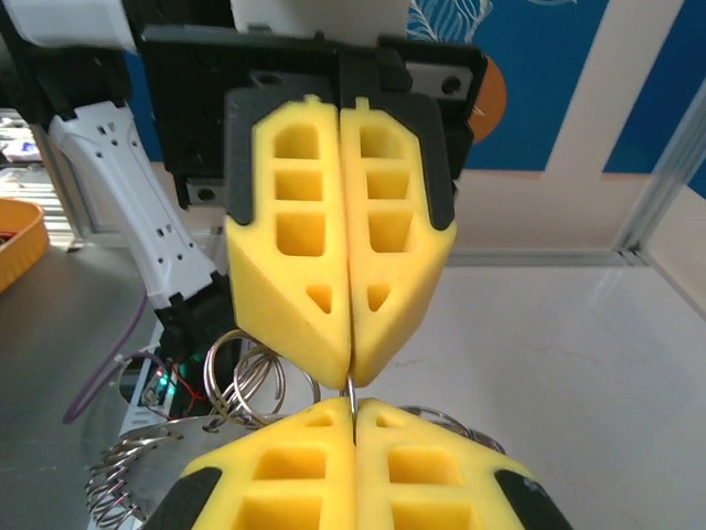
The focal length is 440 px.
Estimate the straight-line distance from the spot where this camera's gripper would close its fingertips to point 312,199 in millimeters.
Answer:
50

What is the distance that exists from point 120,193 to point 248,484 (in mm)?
398

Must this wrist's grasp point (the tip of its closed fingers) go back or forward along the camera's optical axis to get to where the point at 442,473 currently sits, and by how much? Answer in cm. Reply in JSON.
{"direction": "back", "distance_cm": 2.3}

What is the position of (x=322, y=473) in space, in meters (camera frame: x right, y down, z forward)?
(-0.005, 0.035, 0.073)

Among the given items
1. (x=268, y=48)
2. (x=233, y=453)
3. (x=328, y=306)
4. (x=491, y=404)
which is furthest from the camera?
(x=491, y=404)

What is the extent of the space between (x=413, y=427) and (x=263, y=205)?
0.053m

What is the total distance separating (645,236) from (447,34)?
0.572 metres

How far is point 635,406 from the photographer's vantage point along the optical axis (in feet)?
1.789

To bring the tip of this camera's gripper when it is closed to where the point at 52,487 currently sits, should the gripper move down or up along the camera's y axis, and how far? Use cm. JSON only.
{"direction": "down", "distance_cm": 18.5}

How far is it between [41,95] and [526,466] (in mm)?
593

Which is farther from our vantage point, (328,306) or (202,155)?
(202,155)

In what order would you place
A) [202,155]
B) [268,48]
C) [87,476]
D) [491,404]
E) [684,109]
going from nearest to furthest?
1. [268,48]
2. [202,155]
3. [87,476]
4. [491,404]
5. [684,109]

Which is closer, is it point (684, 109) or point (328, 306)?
point (328, 306)

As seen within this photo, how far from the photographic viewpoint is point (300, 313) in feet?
0.279

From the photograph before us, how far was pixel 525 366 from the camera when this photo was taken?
1.913 ft

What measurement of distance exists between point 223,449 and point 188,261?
0.391 metres

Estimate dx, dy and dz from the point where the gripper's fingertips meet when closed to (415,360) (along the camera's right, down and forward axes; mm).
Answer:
(85, 94, 485)

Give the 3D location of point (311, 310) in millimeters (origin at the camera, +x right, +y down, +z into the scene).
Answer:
(-8, 9, 85)

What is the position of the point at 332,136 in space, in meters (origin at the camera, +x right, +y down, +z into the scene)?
(-0.004, -0.030, 0.102)

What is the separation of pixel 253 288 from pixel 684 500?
579mm

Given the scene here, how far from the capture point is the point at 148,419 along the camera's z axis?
0.483 meters

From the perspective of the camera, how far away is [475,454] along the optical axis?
2.69 inches

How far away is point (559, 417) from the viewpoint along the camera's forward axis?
525 mm

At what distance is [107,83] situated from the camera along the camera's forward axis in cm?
38.7

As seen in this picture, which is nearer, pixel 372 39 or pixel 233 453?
pixel 233 453

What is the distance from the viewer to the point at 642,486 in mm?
467

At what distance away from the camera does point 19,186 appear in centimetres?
81.5
